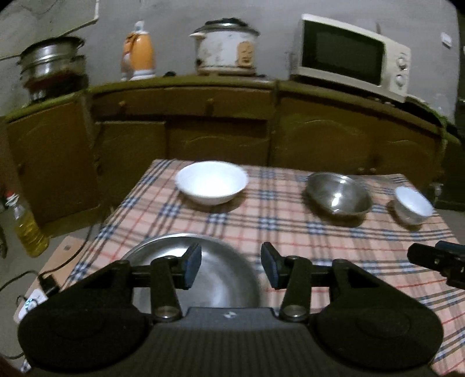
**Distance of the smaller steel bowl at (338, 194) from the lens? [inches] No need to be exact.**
19 in

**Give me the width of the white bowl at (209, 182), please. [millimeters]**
147 mm

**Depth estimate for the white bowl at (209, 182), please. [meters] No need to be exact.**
0.50 m

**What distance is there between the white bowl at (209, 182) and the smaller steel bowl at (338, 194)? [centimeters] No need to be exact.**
32 cm

